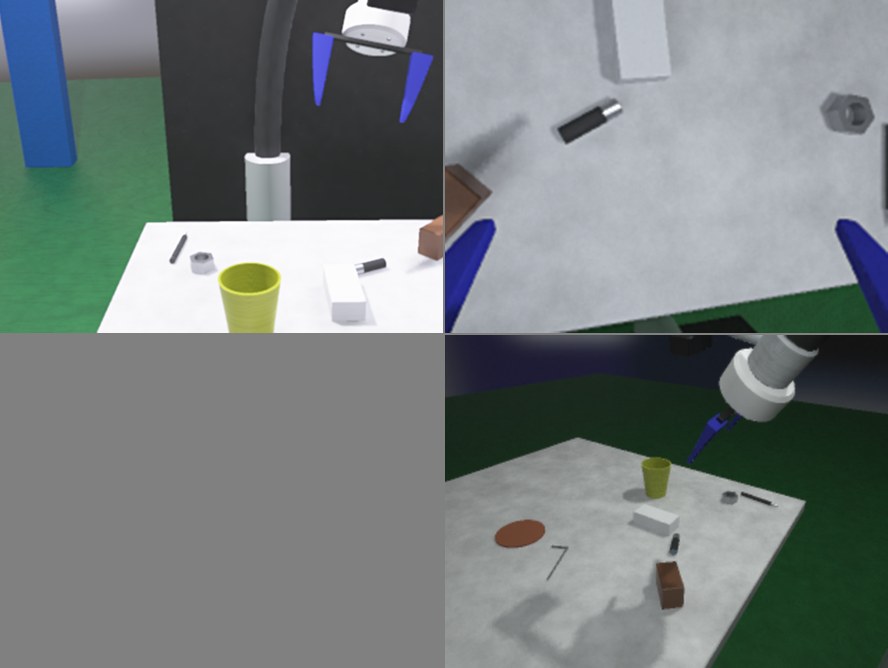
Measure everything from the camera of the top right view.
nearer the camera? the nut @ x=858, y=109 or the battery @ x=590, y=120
the battery
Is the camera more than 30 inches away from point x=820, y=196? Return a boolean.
false
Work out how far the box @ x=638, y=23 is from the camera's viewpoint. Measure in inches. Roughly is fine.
12 inches
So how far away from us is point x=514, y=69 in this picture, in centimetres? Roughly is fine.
31 centimetres
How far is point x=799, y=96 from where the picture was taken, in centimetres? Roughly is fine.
37 centimetres
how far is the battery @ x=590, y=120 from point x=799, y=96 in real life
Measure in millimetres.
184 millimetres
